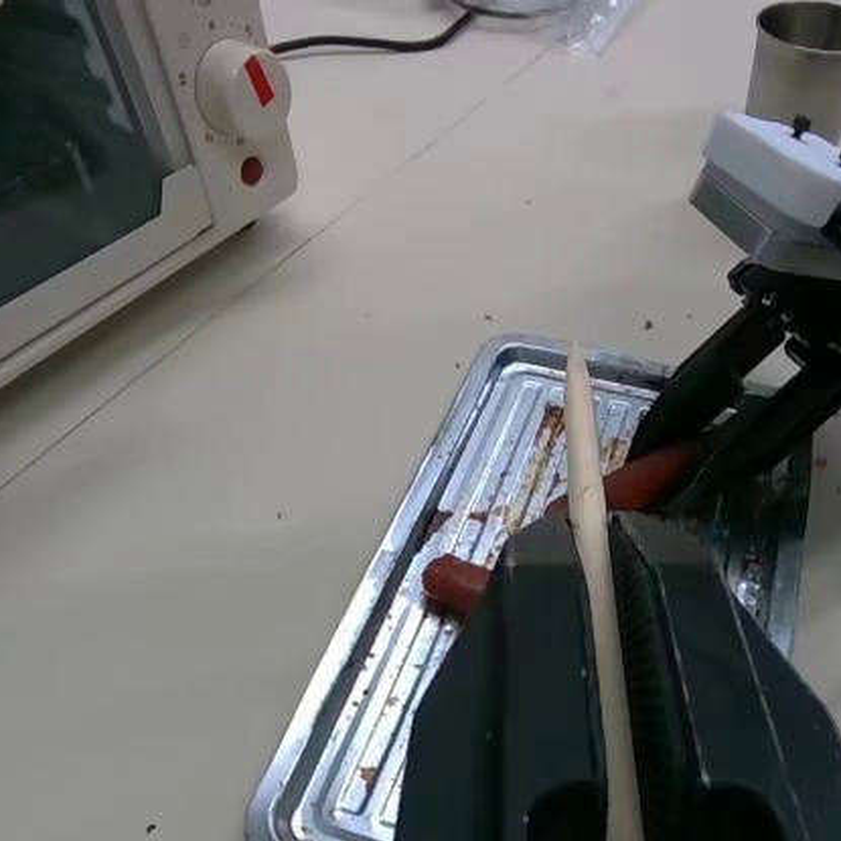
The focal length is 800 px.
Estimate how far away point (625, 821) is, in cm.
6.8
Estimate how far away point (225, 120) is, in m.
0.35
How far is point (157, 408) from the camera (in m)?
0.34
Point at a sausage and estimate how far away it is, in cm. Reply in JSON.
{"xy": [456, 582], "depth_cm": 26.1}
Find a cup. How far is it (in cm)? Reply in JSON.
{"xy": [807, 69], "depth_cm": 39.1}
